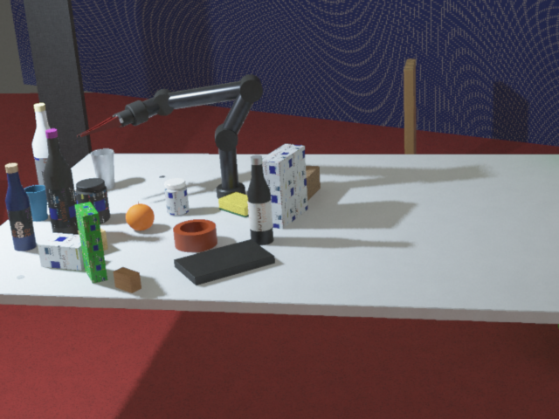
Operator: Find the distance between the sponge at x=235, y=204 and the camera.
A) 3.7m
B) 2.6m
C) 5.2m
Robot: B
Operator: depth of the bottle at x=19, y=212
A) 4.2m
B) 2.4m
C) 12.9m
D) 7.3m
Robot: B
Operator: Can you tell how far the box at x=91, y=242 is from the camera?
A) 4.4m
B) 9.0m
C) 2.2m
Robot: C
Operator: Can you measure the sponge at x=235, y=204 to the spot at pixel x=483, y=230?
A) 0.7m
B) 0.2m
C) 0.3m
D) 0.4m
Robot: A
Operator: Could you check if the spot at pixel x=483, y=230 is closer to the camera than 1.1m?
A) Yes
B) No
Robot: B
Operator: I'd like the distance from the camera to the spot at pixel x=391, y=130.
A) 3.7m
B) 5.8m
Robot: B
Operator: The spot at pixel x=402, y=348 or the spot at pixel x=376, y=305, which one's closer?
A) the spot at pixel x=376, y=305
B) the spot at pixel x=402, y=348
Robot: A
